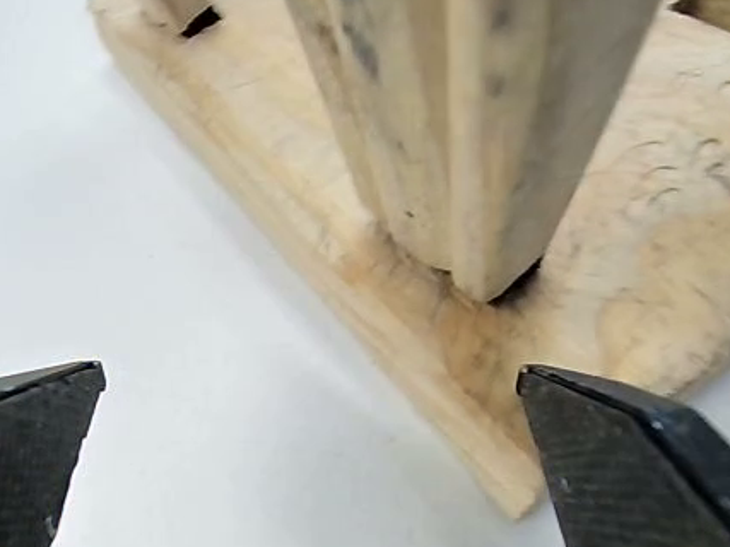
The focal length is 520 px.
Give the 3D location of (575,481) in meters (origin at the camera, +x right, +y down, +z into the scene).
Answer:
(0.032, 0.031, 0.077)

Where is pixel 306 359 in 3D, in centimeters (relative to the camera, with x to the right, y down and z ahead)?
(-1.5, 2.2, 13.2)

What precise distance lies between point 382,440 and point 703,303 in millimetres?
69

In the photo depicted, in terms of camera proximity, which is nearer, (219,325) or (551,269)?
(551,269)

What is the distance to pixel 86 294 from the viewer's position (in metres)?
0.155

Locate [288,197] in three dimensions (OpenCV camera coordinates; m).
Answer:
(-0.021, -0.020, 0.143)

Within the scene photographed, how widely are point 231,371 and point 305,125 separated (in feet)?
0.244

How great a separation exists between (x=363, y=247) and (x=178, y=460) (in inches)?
2.78

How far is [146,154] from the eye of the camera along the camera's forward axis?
7.44 inches

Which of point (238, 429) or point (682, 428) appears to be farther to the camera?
point (238, 429)

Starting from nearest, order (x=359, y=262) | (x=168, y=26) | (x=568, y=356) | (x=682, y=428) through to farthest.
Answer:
(x=682, y=428)
(x=568, y=356)
(x=359, y=262)
(x=168, y=26)

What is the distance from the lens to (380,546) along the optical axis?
0.341ft

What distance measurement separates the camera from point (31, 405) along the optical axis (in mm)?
70

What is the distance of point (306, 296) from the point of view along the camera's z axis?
0.468ft

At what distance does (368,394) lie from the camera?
0.124m

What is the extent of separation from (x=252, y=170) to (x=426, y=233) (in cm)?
6.2

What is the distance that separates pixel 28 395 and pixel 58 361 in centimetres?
8.3

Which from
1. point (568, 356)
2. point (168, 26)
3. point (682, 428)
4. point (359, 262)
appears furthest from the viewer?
point (168, 26)

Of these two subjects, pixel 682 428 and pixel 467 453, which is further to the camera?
pixel 467 453

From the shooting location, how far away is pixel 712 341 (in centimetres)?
10.1

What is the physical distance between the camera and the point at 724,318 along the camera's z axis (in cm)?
10.2

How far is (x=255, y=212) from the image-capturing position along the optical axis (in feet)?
0.514
